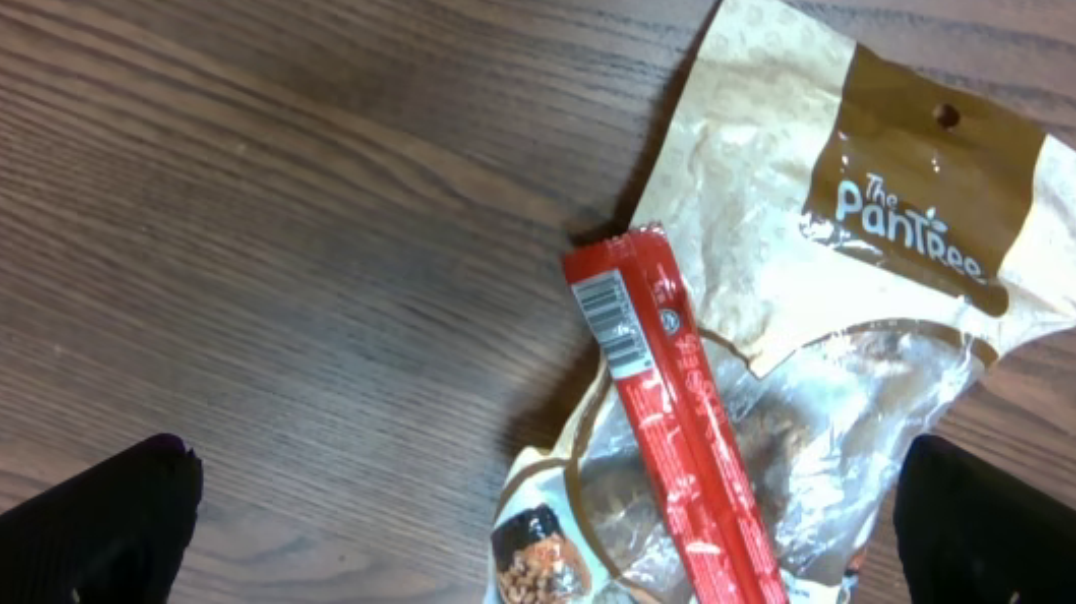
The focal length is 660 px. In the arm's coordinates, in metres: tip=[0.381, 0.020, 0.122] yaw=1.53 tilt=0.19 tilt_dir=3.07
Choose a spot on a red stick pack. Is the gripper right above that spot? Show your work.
Red stick pack: pixel (625, 279)
Spot straight below the gripper: (531, 241)
Gap right in the image ≈ 0.028 m
Gap up in the image ≈ -0.007 m
Image right, in the arm's axes = (cos(yaw), sin(yaw)) = (cos(1.53), sin(1.53)) = (0.041, 0.999)
Image up, in the arm's axes = (-sin(yaw), cos(yaw)) = (-0.999, 0.041)
Move = gap right · image right + gap up · image up = 0.028 · (0.041, 0.999) + (-0.007) · (-0.999, 0.041) = (0.008, 0.028) m
New position = tip + move = (0.381, 0.020) + (0.008, 0.028) = (0.389, 0.048) m
Length of the move = √(0.008² + 0.028²) = 0.029 m
Lined up (within 0.02 m)? 0.029 ≥ 0.02, so no
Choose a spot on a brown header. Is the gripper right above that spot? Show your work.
Brown header: pixel (924, 169)
Spot straight below the gripper: (531, 241)
Gap right in the image ≈ 0.116 m
Gap up in the image ≈ 0.028 m
Image right, in the arm's axes = (cos(yaw), sin(yaw)) = (cos(1.53), sin(1.53)) = (0.041, 0.999)
Image up, in the arm's axes = (-sin(yaw), cos(yaw)) = (-0.999, 0.041)
Move = gap right · image right + gap up · image up = 0.116 · (0.041, 0.999) + 0.028 · (-0.999, 0.041) = (-0.023, 0.117) m
New position = tip + move = (0.381, 0.020) + (-0.023, 0.117) = (0.358, 0.137) m
Length of the move = √((-0.023)² + 0.117²) = 0.119 m
Lined up (within 0.02 m)? 0.119 ≥ 0.02, so no
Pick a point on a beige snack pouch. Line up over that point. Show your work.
Beige snack pouch: pixel (895, 228)
Spot straight below the gripper: (531, 241)
Gap right in the image ≈ 0.107 m
Gap up in the image ≈ 0.011 m
Image right, in the arm's axes = (cos(yaw), sin(yaw)) = (cos(1.53), sin(1.53)) = (0.041, 0.999)
Image up, in the arm's axes = (-sin(yaw), cos(yaw)) = (-0.999, 0.041)
Move = gap right · image right + gap up · image up = 0.107 · (0.041, 0.999) + 0.011 · (-0.999, 0.041) = (-0.007, 0.107) m
New position = tip + move = (0.381, 0.020) + (-0.007, 0.107) = (0.374, 0.127) m
Length of the move = √((-0.007)² + 0.107²) = 0.107 m
Lined up to begin with (within 0.02 m)? 0.107 ≥ 0.02, so no
